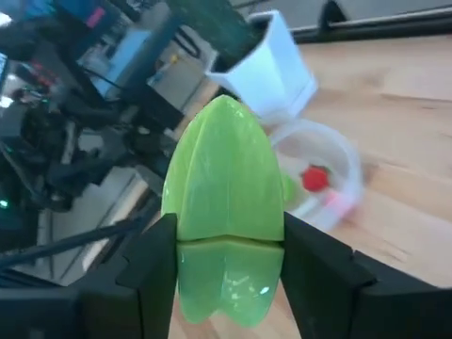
Operator: Where along the depth axis is the light green toy vegetable, counting from the camera? No need to be exact.
Robot: Roughly 92 mm
Operator: Next: overall length of the light green toy vegetable. No need to be exact.
Robot: Roughly 69 mm
Operator: How wide is the light green toy vegetable, for grasping purposes? No need to be exact.
Robot: Roughly 43 mm
